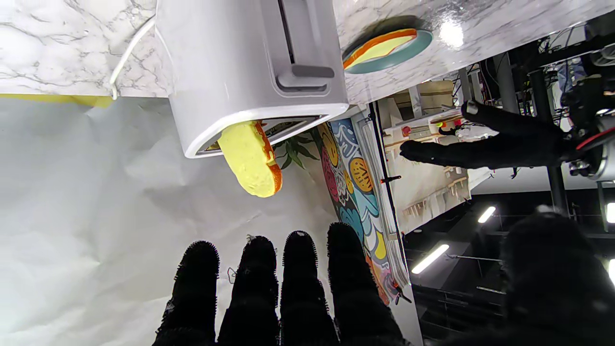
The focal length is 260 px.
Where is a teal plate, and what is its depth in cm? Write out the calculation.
Position in the image: (409, 49)
Endpoints: (360, 73), (432, 34)
Apparent size = √((432 - 360)² + (73 - 34)²) = 82 px
True size ≈ 16.3 cm
Depth = focal length · true size / apparent size = 260 · 16.3 / 82 = 51.7 cm
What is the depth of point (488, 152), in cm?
33.9
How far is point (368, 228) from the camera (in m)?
1.303
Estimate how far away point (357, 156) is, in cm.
141.2
